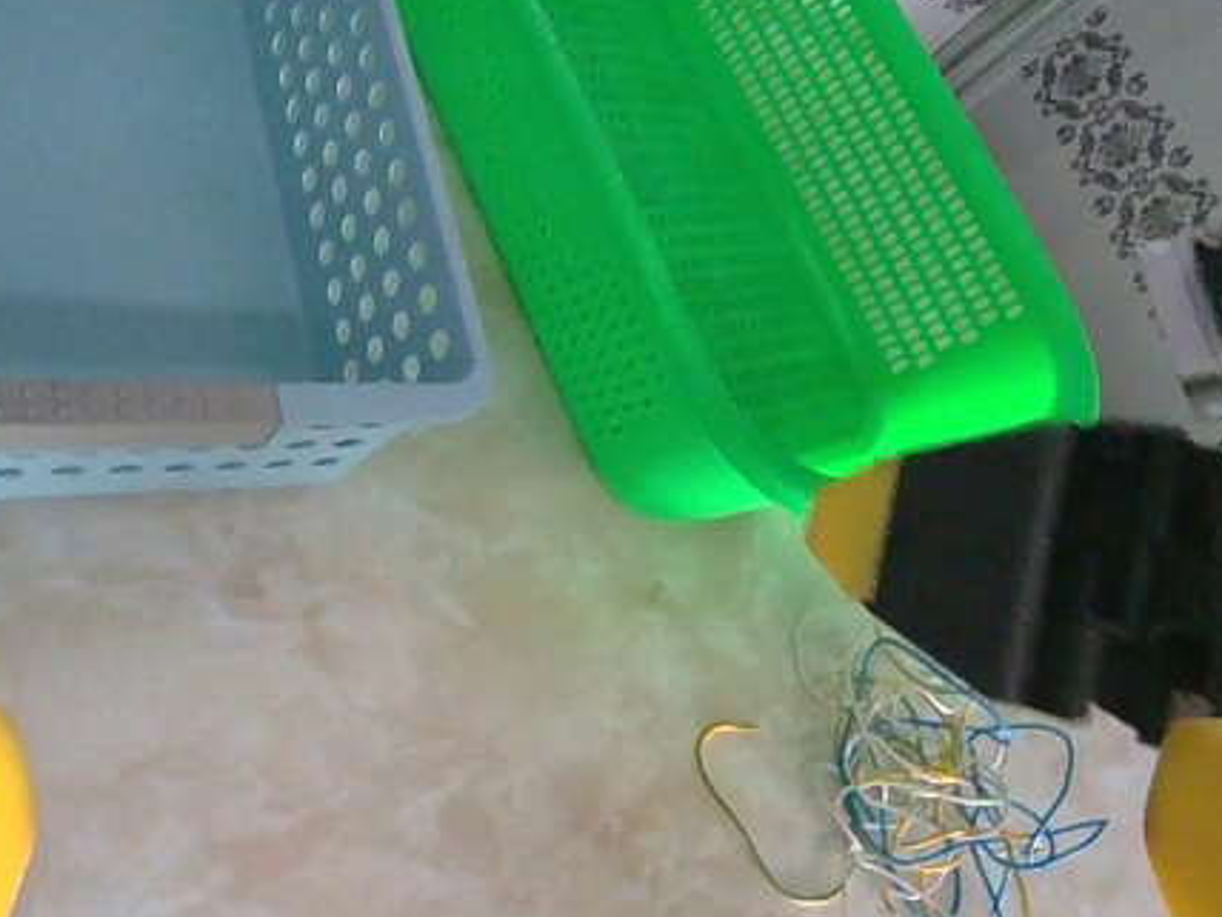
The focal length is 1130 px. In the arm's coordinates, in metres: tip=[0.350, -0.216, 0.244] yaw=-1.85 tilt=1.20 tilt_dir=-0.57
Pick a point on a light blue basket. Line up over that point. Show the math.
Light blue basket: at (69, 209)
Spot straight below the gripper: below the picture
Offset right in the picture: about -0.040 m
Offset up in the picture: about 0.217 m
Picture right, in the arm's axes = (cos(yaw), sin(yaw)) = (cos(-1.85), sin(-1.85)) = (-0.276, -0.961)
Picture up, in the arm's axes = (-sin(yaw), cos(yaw)) = (0.961, -0.276)
Move = offset right * picture right + offset up * picture up = -0.040 * (-0.276, -0.961) + 0.217 * (0.961, -0.276) = (0.220, -0.021) m
Target = tip + move = (0.350, -0.216) + (0.220, -0.021) = (0.570, -0.237) m
Length of the move = sqrt(0.220^2 + (-0.021)^2) = 0.221 m
Lined up before the move (within 0.02 m)? 0.221 >= 0.02, so no
